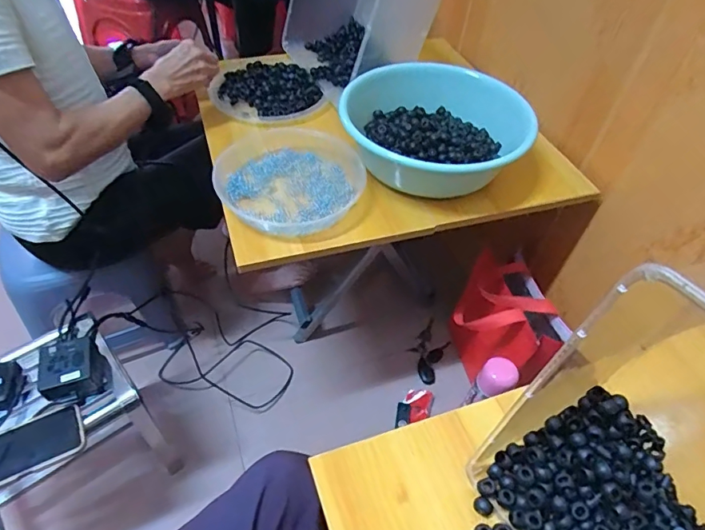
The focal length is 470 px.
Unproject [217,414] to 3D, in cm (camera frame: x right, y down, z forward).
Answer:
(-27.8, 30.6, 93.5)

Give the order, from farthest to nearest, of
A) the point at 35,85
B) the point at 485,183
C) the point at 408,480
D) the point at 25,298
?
1. the point at 25,298
2. the point at 485,183
3. the point at 35,85
4. the point at 408,480

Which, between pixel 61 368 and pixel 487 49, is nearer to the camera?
pixel 61 368

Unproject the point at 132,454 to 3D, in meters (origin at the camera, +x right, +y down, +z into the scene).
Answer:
(-0.424, 0.364, 0.869)

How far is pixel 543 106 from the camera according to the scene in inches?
32.54

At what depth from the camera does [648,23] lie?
613 millimetres

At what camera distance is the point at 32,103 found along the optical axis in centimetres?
51.9

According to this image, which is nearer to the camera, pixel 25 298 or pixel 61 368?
pixel 61 368

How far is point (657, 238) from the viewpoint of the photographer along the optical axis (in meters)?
0.66

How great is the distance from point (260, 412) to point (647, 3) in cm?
91.8

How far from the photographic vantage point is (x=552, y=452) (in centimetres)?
44.3

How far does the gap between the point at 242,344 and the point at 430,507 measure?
2.278 feet

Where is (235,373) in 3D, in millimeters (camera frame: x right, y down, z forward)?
(-258, 239, 1008)

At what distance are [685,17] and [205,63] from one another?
633 mm

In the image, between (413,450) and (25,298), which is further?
(25,298)

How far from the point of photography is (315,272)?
1.09 m

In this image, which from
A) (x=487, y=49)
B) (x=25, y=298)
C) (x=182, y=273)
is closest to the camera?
(x=25, y=298)

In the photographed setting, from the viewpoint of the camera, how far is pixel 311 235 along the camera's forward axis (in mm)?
656

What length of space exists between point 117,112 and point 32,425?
0.44 meters

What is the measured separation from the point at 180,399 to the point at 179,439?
85mm

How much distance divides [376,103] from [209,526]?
2.170 ft

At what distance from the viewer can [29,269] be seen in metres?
0.77

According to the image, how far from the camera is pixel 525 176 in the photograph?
2.451ft
